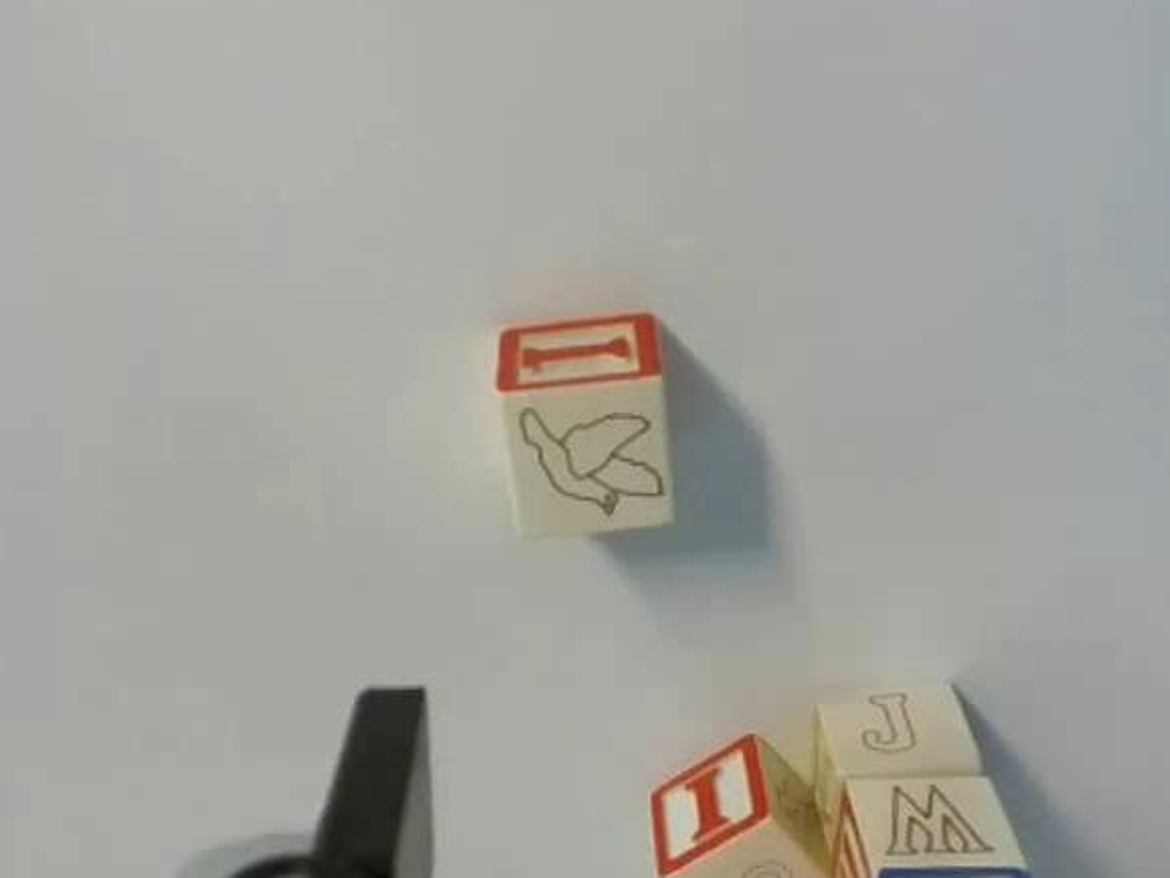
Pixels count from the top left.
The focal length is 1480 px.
Estimate the block at x=579, y=367's real width, not how big it looks in the image. Answer in a sentence.

The span of the block at x=579, y=367 from edge to edge is 2.9 cm.

What does the block at x=579, y=367 measure lengthwise? Answer in a sentence.

The longest measurement of the block at x=579, y=367 is around 4.0 cm.

What's the distance from my viewpoint to the small pale wooden cube at x=895, y=731? Answer in a sentence.

The camera depth at the small pale wooden cube at x=895, y=731 is 31.2 cm.

How far would I have to move to get from the small pale wooden cube at x=895, y=731 to the block at x=579, y=367 in a straight line? Answer in a sentence.

Taking depth into account, the small pale wooden cube at x=895, y=731 and the block at x=579, y=367 are 11.0 cm apart.

depth of the block at x=579, y=367
Answer in a sentence.

The block at x=579, y=367 has a depth from the camera of 26.1 cm.

